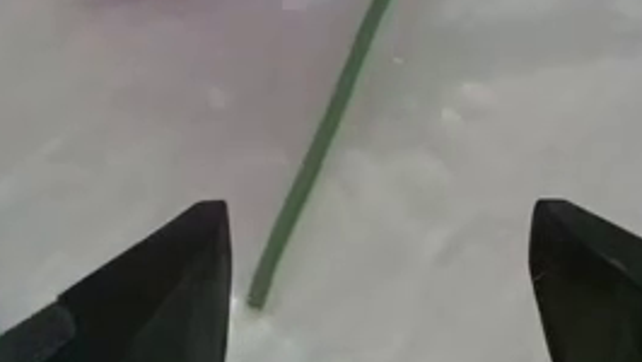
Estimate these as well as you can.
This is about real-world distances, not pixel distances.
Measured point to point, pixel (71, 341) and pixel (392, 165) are fifteen centimetres apart.
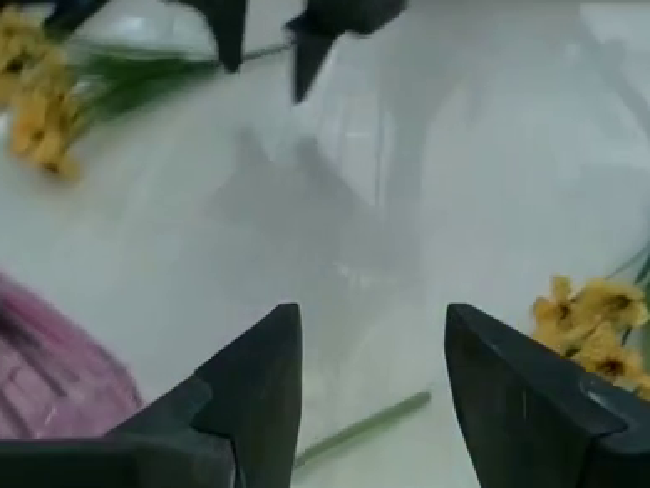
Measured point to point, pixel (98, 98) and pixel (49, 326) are twenty-nine centimetres apart.
